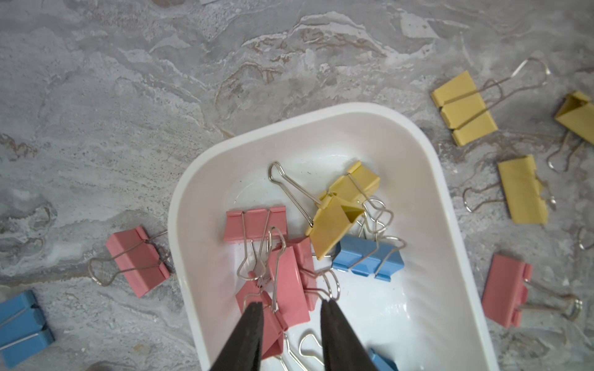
Q: Which side of the blue clip at column 353, row 248, left or right in the camera view, faces away from the pink clip at column 506, row 291?
A: Left.
Q: A robot computes the horizontal offset from the blue clip at column 353, row 248 to the pink clip at column 506, row 291 in image pixels, with x increasing rightward. Is that offset negative or positive?
A: Positive.
Q: After applying np.flipud to the image, which would appear lower, the blue clip at column 353, row 248 or the yellow binder clip at column 458, row 101?
A: The yellow binder clip.
